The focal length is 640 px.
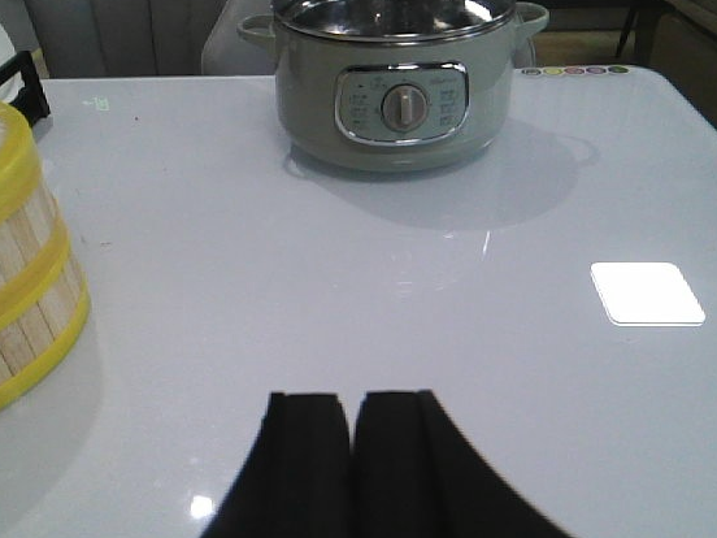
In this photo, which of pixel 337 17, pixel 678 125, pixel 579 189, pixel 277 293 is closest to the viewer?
pixel 277 293

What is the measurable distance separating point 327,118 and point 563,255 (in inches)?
9.52

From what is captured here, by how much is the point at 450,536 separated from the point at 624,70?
89.0cm

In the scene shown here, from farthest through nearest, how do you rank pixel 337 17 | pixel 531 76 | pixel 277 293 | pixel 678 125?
pixel 531 76 → pixel 678 125 → pixel 337 17 → pixel 277 293

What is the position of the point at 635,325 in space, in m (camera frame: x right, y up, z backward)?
(0.196, -0.040, -0.460)

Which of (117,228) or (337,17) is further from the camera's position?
(337,17)

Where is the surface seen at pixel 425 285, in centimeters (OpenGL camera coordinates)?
(5.2, -1.3, -49.7)

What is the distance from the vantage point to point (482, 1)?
0.614 metres

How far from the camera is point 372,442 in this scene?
0.102 m

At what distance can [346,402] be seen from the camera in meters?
0.407

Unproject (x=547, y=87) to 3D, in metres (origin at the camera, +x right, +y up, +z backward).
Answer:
(0.237, 0.228, -0.812)

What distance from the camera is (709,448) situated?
0.379m

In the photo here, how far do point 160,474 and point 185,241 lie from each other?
24.0 cm

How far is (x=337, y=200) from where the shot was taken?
0.605 m

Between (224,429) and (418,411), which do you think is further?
(224,429)

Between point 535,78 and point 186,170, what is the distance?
467 mm

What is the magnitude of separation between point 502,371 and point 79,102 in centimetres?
64.9

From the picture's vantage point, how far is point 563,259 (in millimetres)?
523

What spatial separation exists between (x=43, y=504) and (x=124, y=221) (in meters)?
0.291

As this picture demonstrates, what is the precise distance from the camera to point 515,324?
461 mm

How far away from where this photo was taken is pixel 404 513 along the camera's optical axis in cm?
8.6

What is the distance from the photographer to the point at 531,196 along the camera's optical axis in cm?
60.5
